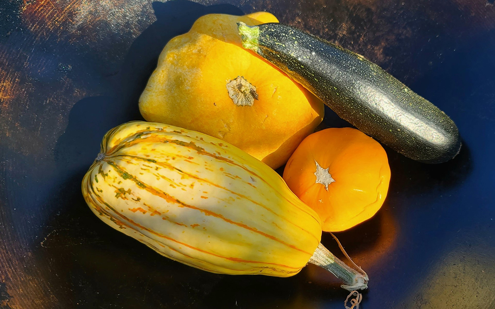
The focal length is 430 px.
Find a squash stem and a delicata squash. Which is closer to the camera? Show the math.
Squash stem: at (339, 269), depth: about 33.6 cm
Delicata squash: at (205, 204), depth: about 26.6 cm
Comparison: 26.6 < 33.6
Closer to the camera: delicata squash
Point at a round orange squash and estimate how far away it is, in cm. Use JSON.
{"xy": [229, 92], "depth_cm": 33.9}
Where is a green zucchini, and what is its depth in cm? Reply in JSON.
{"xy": [358, 92], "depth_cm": 33.0}
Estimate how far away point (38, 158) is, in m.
0.36
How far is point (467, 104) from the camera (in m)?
0.38
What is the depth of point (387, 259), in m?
0.36
